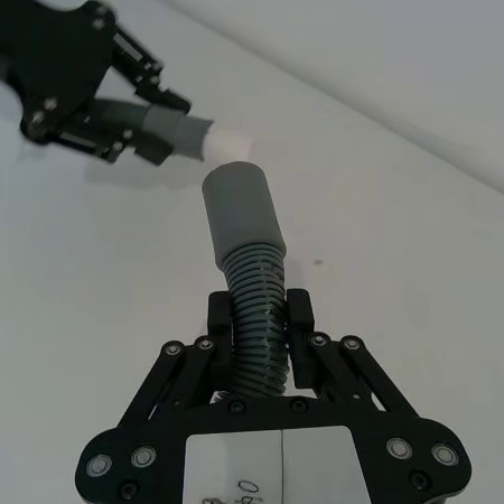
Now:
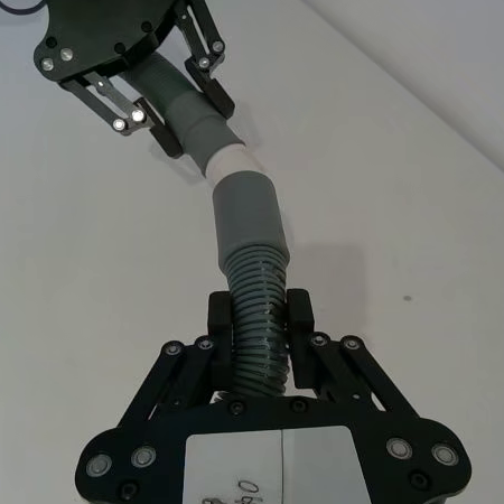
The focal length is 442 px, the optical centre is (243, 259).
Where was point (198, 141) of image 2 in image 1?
moved
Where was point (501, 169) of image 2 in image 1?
[376, 126]
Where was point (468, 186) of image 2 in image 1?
[350, 145]
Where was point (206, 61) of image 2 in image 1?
moved
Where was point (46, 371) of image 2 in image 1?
out of view
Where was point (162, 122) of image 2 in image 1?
moved
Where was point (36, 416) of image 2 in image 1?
out of view
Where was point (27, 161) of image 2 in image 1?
out of view
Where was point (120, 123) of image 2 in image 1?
moved
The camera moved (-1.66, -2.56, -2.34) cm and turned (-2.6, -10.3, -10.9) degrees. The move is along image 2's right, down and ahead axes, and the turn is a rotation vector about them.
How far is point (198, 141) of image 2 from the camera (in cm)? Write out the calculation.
In image 1: it moved, so can't triangulate
Estimated depth ≈ 18.3 cm
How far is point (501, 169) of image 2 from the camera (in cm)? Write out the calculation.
In image 1: (376, 126)
Lens distortion: small
Corrected for the turn = (376, 126) rotated by (2.6, 10.3, 10.9) degrees = (499, 130)
Parallax in y = 130 − 169 = -39 px
Pixels from centre = 130 − 259 = -129 px
Depth = (focal length × move down − pixels from centre × move ahead) ÷ parallax = (442 × (-2.56) − (-129) × (-2.34)) ÷ (-39) = (-1131.52 − 301.86) ÷ (-39) = -1433.38 ÷ (-39) = 36.8 cm
